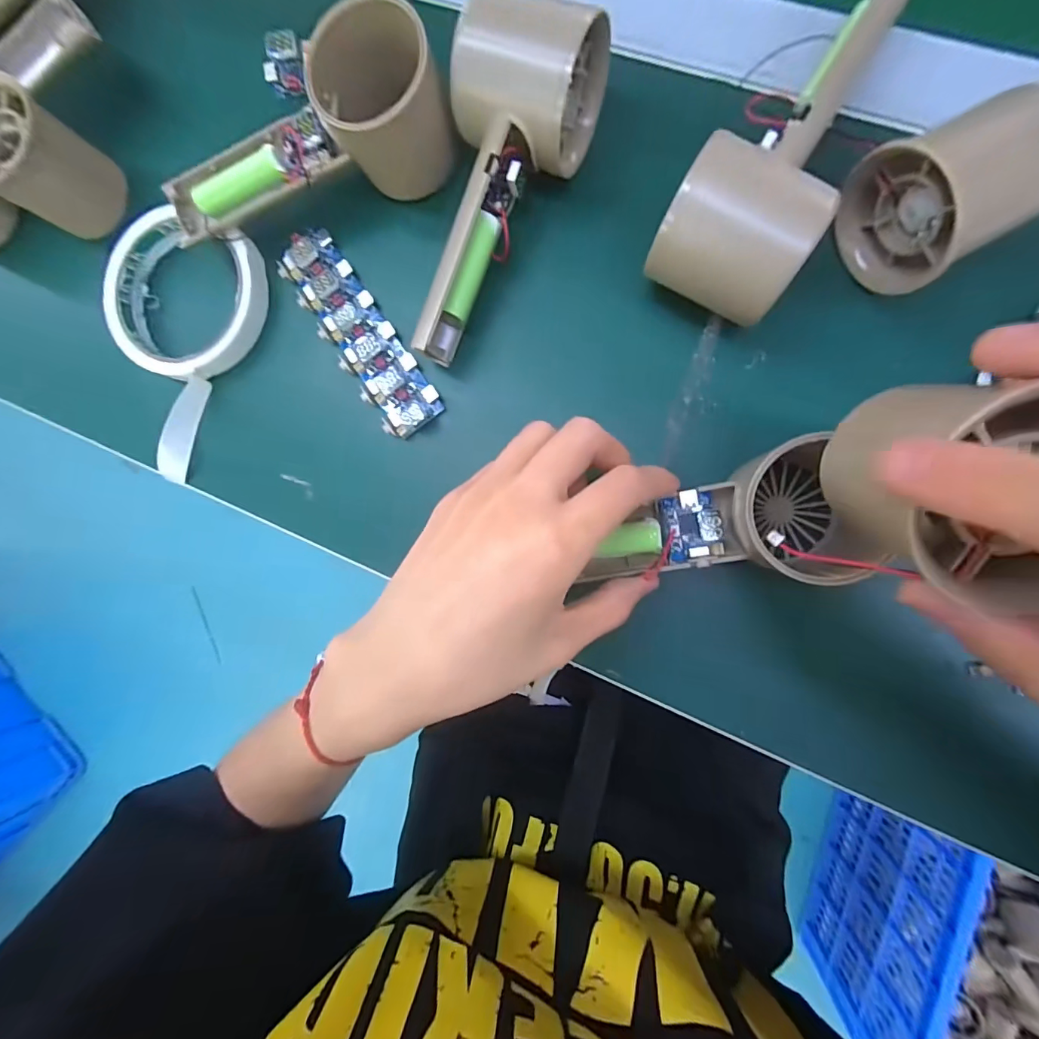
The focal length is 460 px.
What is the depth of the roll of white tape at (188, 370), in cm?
26.5
